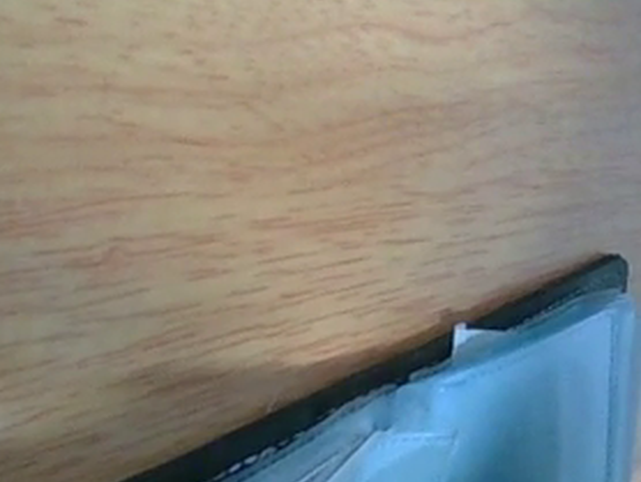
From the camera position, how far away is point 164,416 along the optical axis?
110mm

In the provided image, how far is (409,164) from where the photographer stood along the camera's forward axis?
14.0 centimetres

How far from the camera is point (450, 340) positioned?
15.3 centimetres

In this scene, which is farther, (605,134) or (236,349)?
(605,134)

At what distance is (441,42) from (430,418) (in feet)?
0.190

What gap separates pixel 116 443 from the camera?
0.345 feet

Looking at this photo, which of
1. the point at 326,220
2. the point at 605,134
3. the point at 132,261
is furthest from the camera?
the point at 605,134

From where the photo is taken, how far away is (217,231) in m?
0.113

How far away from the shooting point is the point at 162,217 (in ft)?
0.349

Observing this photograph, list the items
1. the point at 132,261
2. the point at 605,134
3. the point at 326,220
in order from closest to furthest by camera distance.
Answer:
1. the point at 132,261
2. the point at 326,220
3. the point at 605,134

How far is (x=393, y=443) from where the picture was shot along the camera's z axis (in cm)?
13.2

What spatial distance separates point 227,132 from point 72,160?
0.072ft

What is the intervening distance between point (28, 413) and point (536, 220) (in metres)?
0.106

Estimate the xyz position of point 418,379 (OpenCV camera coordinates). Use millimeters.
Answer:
(16, 22, 143)

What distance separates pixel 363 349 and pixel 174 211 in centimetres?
4.3

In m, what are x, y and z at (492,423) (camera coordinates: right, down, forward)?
(0.029, 0.031, 0.152)

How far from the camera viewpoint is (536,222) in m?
0.171

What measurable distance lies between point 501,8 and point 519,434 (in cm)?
7.3

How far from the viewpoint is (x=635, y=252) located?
20.6 centimetres

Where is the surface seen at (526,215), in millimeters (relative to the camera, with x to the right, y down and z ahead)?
(38, -4, 168)

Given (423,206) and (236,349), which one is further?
(423,206)
